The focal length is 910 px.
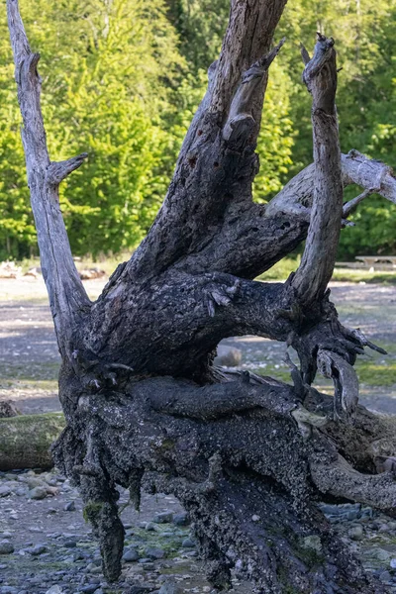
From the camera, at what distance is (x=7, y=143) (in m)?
35.9

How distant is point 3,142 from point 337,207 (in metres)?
32.8

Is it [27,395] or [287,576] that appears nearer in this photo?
[287,576]

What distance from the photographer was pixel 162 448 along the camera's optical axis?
17.1 ft

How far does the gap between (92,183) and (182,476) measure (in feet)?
106

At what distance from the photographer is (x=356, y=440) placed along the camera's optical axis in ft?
18.0

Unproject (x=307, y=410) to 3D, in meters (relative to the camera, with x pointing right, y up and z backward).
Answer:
(0.56, -0.58, -4.69)

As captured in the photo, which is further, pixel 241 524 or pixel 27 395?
pixel 27 395

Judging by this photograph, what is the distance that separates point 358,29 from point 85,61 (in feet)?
42.3

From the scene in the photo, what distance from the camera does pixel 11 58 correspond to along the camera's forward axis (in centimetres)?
4097

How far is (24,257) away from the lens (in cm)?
3828

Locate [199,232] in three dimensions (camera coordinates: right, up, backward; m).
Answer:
(0.01, 0.39, -5.52)

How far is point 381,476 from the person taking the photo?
4422mm

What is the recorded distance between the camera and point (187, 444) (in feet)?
16.8

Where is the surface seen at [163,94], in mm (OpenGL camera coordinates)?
(-1659, 9831, -44250)

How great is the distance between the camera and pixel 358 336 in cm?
468

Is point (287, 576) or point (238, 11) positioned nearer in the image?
point (287, 576)

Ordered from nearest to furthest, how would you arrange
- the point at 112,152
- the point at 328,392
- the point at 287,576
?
1. the point at 287,576
2. the point at 328,392
3. the point at 112,152

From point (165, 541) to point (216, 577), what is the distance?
4.77ft

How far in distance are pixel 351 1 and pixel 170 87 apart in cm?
967

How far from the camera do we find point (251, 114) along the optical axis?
18.2 ft

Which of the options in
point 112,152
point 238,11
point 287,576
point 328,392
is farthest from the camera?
point 112,152

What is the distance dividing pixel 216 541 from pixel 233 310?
125cm
